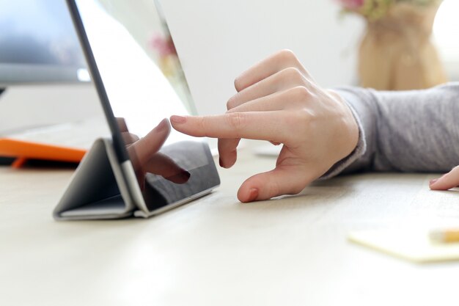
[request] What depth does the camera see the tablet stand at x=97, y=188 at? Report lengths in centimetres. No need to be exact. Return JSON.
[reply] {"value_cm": 67}
